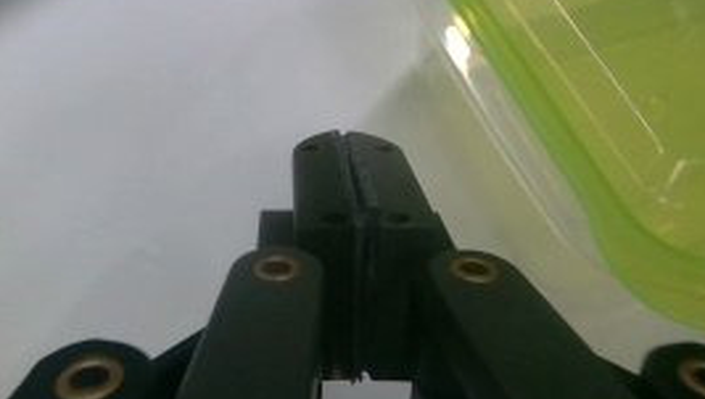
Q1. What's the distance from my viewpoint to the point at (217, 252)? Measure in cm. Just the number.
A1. 14.1

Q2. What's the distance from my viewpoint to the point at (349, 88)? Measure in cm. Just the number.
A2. 17.0

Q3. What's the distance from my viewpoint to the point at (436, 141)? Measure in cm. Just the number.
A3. 16.6

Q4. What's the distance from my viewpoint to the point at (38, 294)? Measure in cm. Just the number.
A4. 12.9

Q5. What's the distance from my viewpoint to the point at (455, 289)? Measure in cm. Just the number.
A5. 7.6

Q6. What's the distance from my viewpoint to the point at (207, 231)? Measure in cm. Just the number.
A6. 14.3

